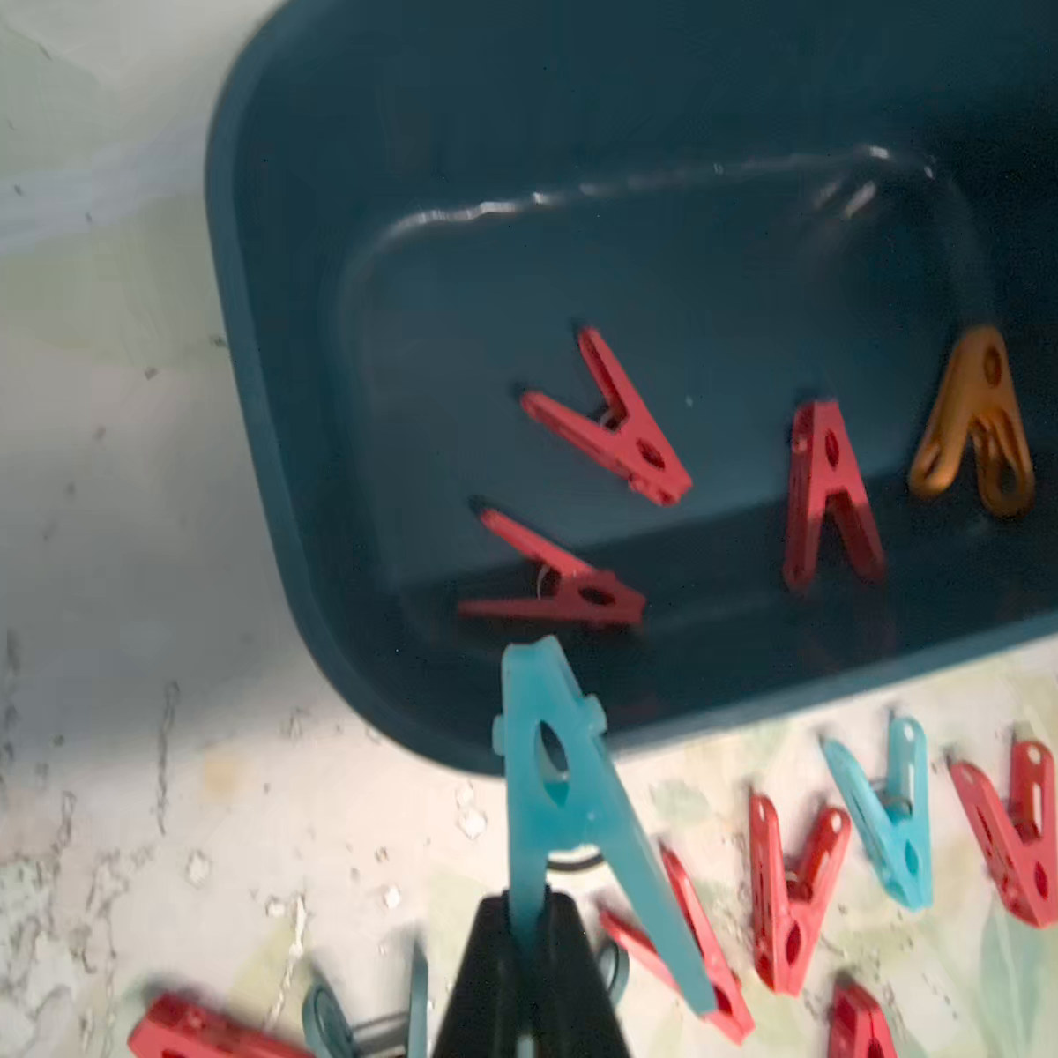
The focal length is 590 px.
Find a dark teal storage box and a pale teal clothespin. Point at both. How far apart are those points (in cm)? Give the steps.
Dark teal storage box: at (775, 185), depth ≈ 19.8 cm
Pale teal clothespin: at (569, 806), depth ≈ 8.5 cm
Offset across the image ≈ 17.0 cm
Depth offset = 19.8 - 8.5 = 11.3 cm
Straight-line distance = √(offset across the image² + depth offset²) = √(17.0² + 11.3²) = 20.4 cm
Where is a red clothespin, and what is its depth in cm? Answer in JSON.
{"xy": [628, 446], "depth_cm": 18.2}
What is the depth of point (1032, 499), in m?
0.19
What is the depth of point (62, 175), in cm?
17.4
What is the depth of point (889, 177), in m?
0.20
